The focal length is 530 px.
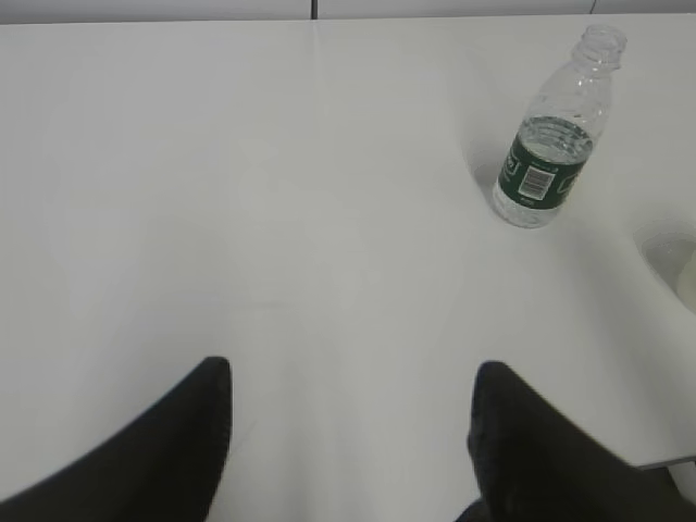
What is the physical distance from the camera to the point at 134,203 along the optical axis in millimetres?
462

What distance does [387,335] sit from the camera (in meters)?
0.394

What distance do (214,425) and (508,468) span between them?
2.20 inches

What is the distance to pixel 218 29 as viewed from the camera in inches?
25.81

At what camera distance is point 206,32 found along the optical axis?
0.650 m

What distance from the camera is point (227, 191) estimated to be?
478mm

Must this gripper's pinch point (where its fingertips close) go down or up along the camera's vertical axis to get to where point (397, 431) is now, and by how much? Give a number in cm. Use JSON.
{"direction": "down", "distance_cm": 9.0}

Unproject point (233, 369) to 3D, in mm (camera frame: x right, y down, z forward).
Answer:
(-79, 87, 369)

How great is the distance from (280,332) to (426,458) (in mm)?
132

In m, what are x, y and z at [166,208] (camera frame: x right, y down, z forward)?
(-0.156, -0.030, 0.461)

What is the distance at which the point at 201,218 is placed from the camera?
457 mm

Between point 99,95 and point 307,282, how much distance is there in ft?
1.048

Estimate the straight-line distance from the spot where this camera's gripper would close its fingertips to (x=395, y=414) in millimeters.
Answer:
250

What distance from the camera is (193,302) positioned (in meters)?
0.401

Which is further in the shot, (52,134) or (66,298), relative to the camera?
(52,134)

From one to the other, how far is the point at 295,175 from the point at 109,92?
0.748 ft

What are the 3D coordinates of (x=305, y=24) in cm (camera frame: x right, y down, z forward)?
(-5.4, -27.5, 67.7)

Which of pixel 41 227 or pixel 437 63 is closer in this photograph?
pixel 41 227

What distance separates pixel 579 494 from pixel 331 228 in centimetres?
39.1

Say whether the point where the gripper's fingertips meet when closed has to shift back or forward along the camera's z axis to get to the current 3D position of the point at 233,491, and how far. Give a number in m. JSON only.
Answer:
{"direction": "forward", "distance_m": 0.198}

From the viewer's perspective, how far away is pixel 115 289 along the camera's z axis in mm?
405

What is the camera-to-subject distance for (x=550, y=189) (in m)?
0.429

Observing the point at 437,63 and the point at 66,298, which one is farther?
the point at 437,63

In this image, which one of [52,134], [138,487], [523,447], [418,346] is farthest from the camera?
[52,134]

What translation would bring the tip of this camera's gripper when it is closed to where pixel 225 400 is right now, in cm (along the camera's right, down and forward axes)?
(-2.8, 0.1, -0.9)

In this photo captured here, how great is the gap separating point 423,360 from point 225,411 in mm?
286

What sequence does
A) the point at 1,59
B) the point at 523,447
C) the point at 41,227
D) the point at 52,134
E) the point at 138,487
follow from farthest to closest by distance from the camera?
1. the point at 1,59
2. the point at 52,134
3. the point at 41,227
4. the point at 523,447
5. the point at 138,487
